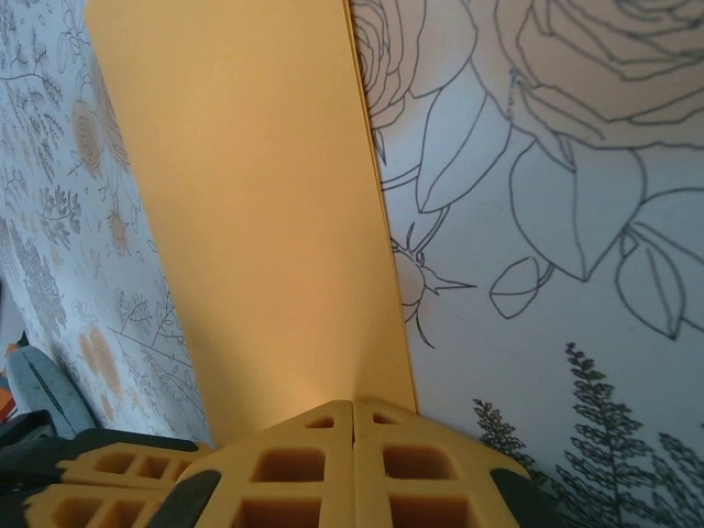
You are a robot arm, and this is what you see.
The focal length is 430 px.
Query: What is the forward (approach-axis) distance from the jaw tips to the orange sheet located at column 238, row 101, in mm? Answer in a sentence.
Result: Looking down the gripper's axis, the fingertips are behind the orange sheet located at column 238, row 101 by 28mm.
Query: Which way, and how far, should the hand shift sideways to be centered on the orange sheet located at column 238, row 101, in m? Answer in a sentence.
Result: The TCP must translate sideways to align with the orange sheet located at column 238, row 101, by 0.025m left.
